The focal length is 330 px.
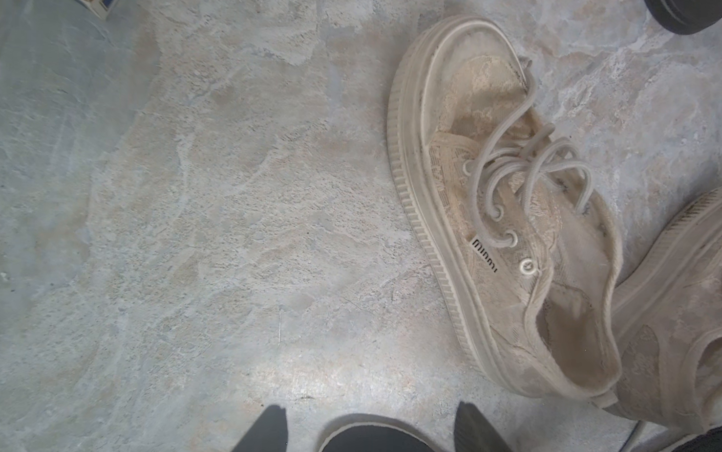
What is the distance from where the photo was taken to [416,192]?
21.2 cm

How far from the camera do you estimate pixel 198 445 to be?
0.710 ft

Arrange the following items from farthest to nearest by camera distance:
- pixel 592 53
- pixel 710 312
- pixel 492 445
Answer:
pixel 592 53 → pixel 710 312 → pixel 492 445

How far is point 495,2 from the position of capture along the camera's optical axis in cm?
24.0

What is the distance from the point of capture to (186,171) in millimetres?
202

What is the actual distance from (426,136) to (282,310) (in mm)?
142

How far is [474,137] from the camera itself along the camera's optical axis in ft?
0.667

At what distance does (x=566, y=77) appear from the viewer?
26.0 centimetres

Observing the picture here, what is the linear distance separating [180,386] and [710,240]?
0.411m

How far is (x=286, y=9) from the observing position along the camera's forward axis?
20.9cm

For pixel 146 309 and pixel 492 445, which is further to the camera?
pixel 146 309

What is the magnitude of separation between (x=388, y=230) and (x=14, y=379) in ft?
0.770

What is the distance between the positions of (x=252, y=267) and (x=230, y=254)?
1.6 cm

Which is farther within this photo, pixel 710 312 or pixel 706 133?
pixel 706 133

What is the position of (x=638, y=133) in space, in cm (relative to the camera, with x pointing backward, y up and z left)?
(-28.2, 7.6, -24.6)

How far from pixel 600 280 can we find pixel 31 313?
0.338 m

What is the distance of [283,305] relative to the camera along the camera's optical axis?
0.224 meters

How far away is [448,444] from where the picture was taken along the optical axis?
25.9 centimetres

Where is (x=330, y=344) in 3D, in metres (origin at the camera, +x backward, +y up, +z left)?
(-0.234, -0.079, 0.021)

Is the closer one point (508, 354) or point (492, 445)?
point (492, 445)

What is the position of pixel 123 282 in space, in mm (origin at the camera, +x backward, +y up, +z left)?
(-199, -31, 141)

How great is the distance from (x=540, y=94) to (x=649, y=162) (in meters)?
0.130

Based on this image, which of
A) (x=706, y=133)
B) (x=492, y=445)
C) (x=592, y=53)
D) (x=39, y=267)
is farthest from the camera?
(x=706, y=133)
